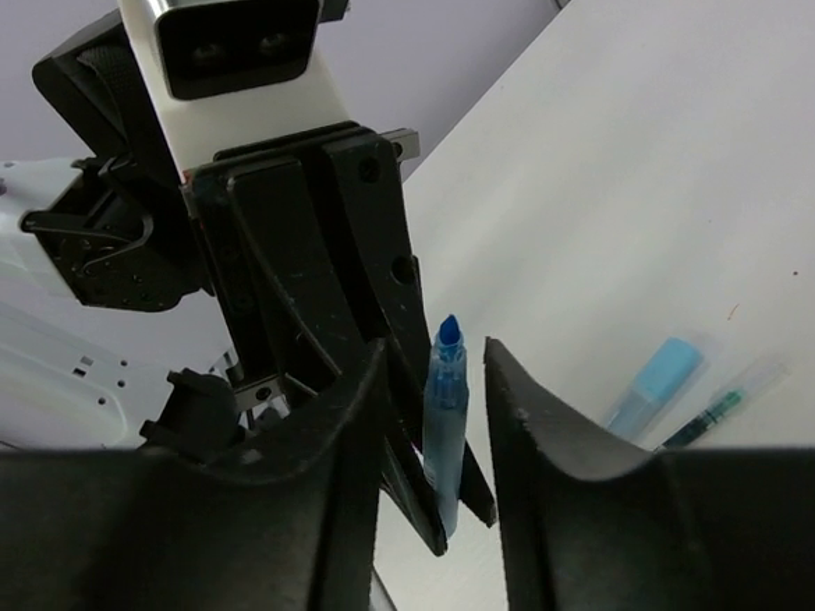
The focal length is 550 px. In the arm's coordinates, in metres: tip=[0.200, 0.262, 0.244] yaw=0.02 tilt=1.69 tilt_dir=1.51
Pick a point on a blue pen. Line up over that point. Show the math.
Blue pen: pixel (447, 468)
Going straight down, the gripper lands at: (696, 598)
Error right in the picture ~ -0.012 m
Error up in the picture ~ -0.019 m, after correcting for the viewing angle (in raw pixels, the point is above the landing spot)
Picture right, in the arm's axes = (cos(yaw), sin(yaw)) = (cos(0.02), sin(0.02)) = (1.000, 0.020)
Picture up, in the arm's axes = (-sin(yaw), cos(yaw)) = (-0.020, 1.000)
Move = error right * picture right + error up * picture up = -0.012 * (1.000, 0.020) + (-0.019) * (-0.020, 1.000) = (-0.012, -0.019) m
Goal = tip + move = (0.200, 0.262) + (-0.012, -0.019) = (0.188, 0.243) m
Length of the move = sqrt((-0.012)**2 + (-0.019)**2) = 0.022 m
Already lined up (within 0.02 m)? 0.022 >= 0.02, so no
